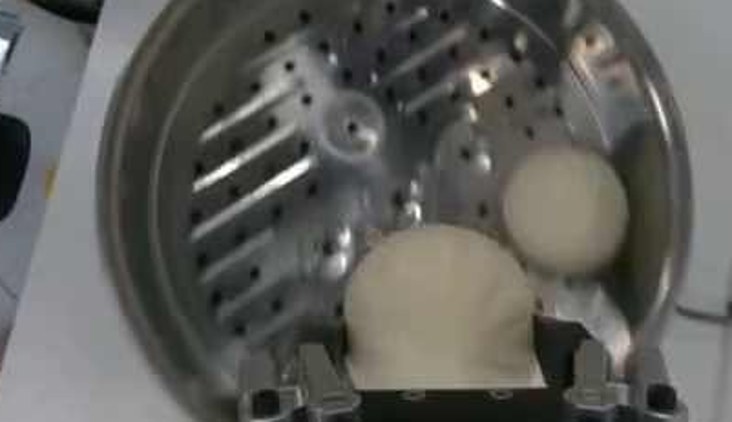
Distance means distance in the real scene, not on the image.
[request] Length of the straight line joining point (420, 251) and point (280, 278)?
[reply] Approximately 0.145 m.
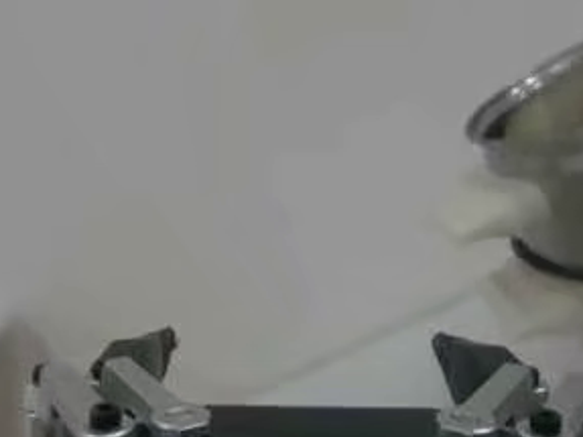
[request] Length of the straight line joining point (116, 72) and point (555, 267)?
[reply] Approximately 0.487 m.
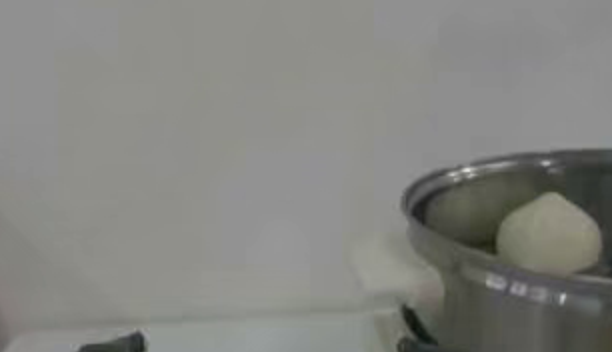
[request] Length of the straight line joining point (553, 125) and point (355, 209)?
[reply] Approximately 0.233 m.
